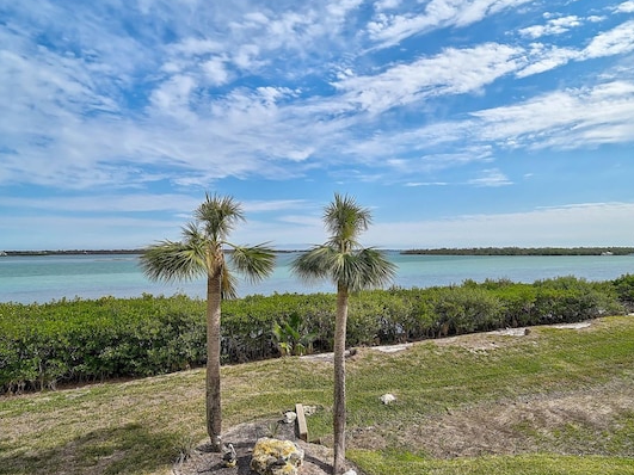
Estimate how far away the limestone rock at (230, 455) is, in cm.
440.2
